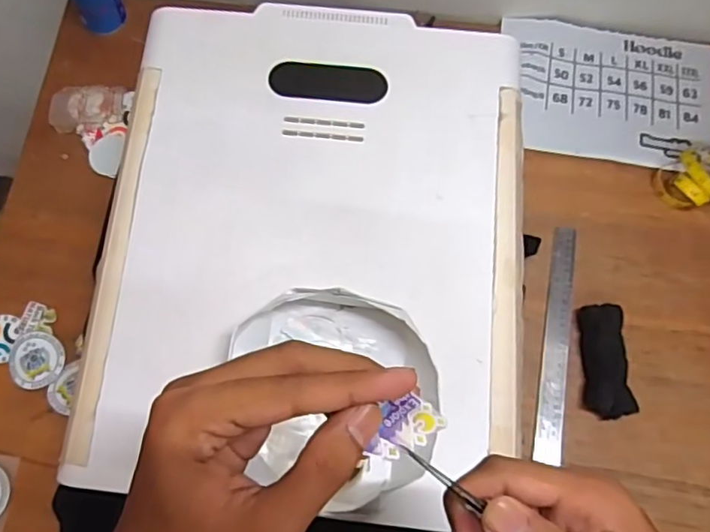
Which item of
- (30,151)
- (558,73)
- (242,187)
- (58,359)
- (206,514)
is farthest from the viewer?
(558,73)

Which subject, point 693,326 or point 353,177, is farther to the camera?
point 693,326

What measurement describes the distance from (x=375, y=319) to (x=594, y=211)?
405 millimetres

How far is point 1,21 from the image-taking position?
1.573 meters

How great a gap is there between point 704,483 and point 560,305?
9.54 inches

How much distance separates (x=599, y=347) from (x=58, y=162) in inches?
28.06

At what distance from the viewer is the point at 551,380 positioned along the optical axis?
0.728 metres

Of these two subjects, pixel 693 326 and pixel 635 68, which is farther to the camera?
pixel 635 68

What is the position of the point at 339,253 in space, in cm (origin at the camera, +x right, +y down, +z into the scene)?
(-1.6, -1.2, 58.0)

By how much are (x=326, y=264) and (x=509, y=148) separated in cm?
22.2

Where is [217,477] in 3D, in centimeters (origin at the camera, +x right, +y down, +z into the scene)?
(-5.3, 8.2, 22.1)

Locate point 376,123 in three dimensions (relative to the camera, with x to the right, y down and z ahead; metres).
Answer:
(0.020, -0.146, 0.616)

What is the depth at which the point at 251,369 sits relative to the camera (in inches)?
9.31

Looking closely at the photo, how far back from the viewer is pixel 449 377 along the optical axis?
551 millimetres

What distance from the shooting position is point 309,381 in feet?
0.735

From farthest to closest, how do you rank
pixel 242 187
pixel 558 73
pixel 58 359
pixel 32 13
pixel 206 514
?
pixel 32 13
pixel 558 73
pixel 58 359
pixel 242 187
pixel 206 514

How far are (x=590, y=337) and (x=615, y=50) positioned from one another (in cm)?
42.6

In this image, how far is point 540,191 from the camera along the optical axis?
81.5 cm

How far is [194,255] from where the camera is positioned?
56.1cm

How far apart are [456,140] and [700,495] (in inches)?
18.86

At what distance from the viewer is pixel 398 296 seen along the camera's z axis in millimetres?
570

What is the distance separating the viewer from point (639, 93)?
875 mm
